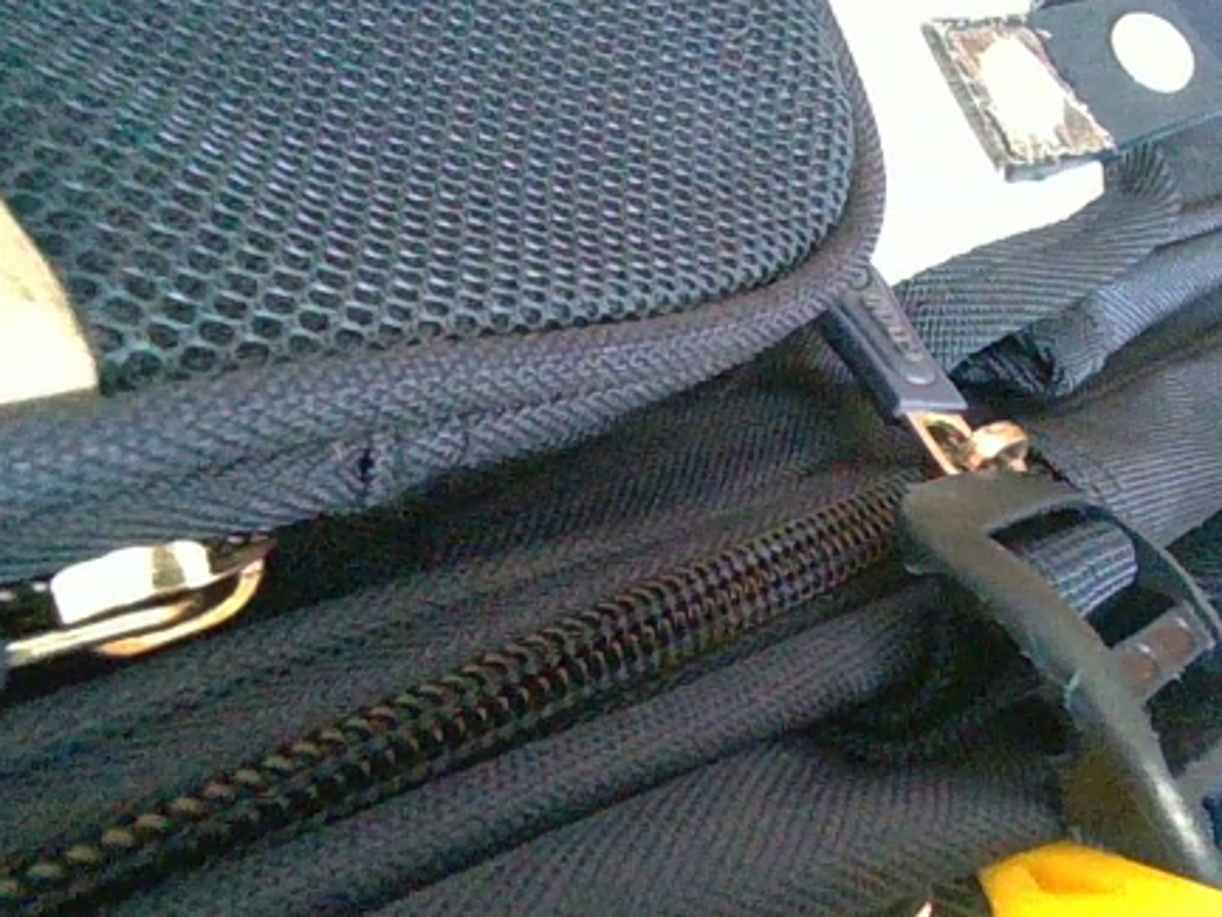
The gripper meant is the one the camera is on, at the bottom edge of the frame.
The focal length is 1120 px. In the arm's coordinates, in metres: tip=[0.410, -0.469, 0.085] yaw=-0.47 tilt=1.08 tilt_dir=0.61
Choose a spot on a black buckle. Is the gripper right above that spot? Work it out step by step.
Black buckle: at (1195, 828)
Where the gripper would land: (776, 873)
Offset right in the picture: about 0.009 m
Offset up in the picture: about 0.001 m
Picture right, in the arm's axes = (cos(yaw), sin(yaw)) = (cos(-0.47), sin(-0.47)) = (0.892, -0.453)
Picture up, in the arm's axes = (-sin(yaw), cos(yaw)) = (0.453, 0.892)
Move = offset right * picture right + offset up * picture up = 0.009 * (0.892, -0.453) + 0.001 * (0.453, 0.892) = (0.008, -0.003) m
Goal = tip + move = (0.410, -0.469) + (0.008, -0.003) = (0.418, -0.472) m
Distance to move = sqrt(0.008^2 + (-0.003)^2) = 0.009 m
Lined up (within 0.02 m)? 0.009 < 0.02, so yes
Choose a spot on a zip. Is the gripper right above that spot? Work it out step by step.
Zip: at (599, 658)
Where the gripper would land: (776, 873)
Offset right in the picture: about -0.024 m
Offset up in the picture: about 0.012 m
Picture right, in the arm's axes = (cos(yaw), sin(yaw)) = (cos(-0.47), sin(-0.47)) = (0.892, -0.453)
Picture up, in the arm's axes = (-sin(yaw), cos(yaw)) = (0.453, 0.892)
Move = offset right * picture right + offset up * picture up = -0.024 * (0.892, -0.453) + 0.012 * (0.453, 0.892) = (-0.016, 0.022) m
Goal = tip + move = (0.410, -0.469) + (-0.016, 0.022) = (0.394, -0.447) m
Distance to move = sqrt((-0.016)^2 + 0.022^2) = 0.027 m
Lined up (within 0.02 m)? 0.027 >= 0.02, so no
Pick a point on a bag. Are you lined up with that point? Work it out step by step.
Bag: at (430, 616)
Where the gripper would land: (776, 873)
Offset right in the picture: about -0.035 m
Offset up in the picture: about 0.015 m
Picture right, in the arm's axes = (cos(yaw), sin(yaw)) = (cos(-0.47), sin(-0.47)) = (0.892, -0.453)
Picture up, in the arm's axes = (-sin(yaw), cos(yaw)) = (0.453, 0.892)
Move = offset right * picture right + offset up * picture up = -0.035 * (0.892, -0.453) + 0.015 * (0.453, 0.892) = (-0.024, 0.029) m
Goal = tip + move = (0.410, -0.469) + (-0.024, 0.029) = (0.386, -0.440) m
Distance to move = sqrt((-0.024)^2 + 0.029^2) = 0.038 m
Lined up (within 0.02 m)? 0.038 >= 0.02, so no
